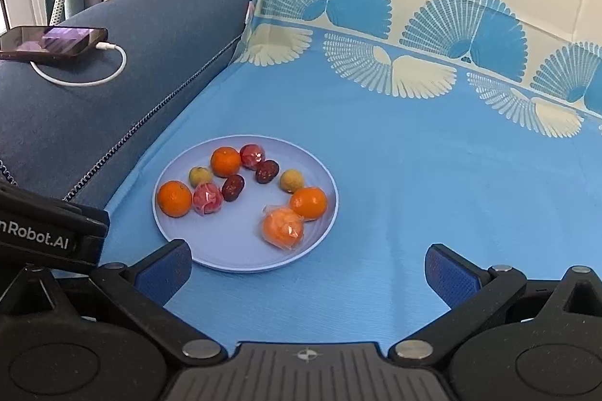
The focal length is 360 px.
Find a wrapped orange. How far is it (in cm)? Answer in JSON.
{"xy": [282, 226], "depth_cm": 34.2}
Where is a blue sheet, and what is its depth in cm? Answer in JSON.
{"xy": [457, 194], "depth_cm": 44.3}
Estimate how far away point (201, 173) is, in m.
0.401
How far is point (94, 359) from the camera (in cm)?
4.8
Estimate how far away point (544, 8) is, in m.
0.585
